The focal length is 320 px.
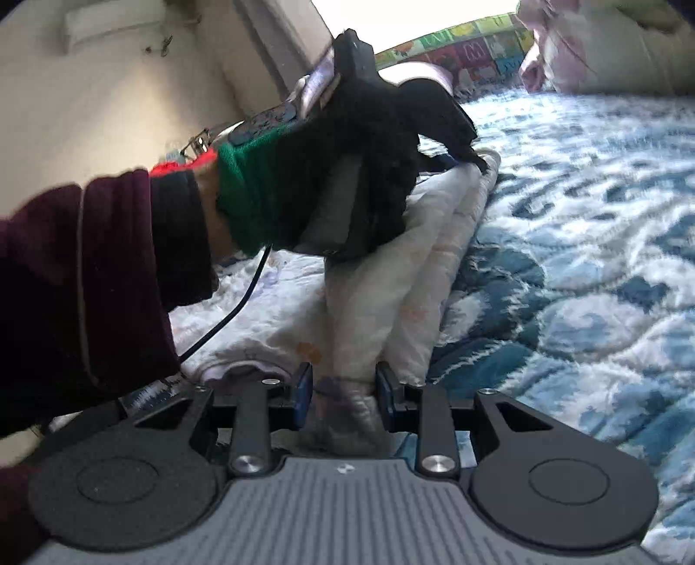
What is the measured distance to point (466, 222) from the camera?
21.8 cm

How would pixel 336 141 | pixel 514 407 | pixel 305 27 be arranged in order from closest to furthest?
1. pixel 514 407
2. pixel 336 141
3. pixel 305 27

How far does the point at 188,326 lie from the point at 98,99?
221.5 centimetres

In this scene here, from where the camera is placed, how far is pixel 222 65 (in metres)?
1.907

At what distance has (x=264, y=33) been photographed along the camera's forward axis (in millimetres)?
1546

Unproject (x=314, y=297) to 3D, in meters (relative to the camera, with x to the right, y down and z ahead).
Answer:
(-0.024, 0.002, 0.254)

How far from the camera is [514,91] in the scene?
1.020 meters

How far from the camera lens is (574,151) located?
0.970 feet

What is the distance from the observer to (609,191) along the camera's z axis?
0.654 ft

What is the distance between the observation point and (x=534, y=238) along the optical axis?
0.203 metres

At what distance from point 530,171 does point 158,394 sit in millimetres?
451

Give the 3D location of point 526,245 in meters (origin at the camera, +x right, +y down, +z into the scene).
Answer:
(0.127, -0.034, 0.200)

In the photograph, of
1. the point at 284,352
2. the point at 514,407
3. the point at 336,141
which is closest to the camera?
the point at 514,407

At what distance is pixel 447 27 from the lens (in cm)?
123.8

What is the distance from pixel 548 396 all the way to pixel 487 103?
1142 millimetres

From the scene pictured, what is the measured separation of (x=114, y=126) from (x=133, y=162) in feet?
1.036

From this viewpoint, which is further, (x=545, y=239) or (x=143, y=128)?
(x=143, y=128)

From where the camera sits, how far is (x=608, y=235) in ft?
0.529

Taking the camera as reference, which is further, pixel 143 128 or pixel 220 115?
pixel 220 115

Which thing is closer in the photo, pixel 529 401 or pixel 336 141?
pixel 529 401

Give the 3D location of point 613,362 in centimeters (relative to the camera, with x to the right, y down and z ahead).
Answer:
(11.8, 3.0, 10.4)

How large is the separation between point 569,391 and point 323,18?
87.67 inches

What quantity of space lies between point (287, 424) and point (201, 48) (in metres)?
2.914
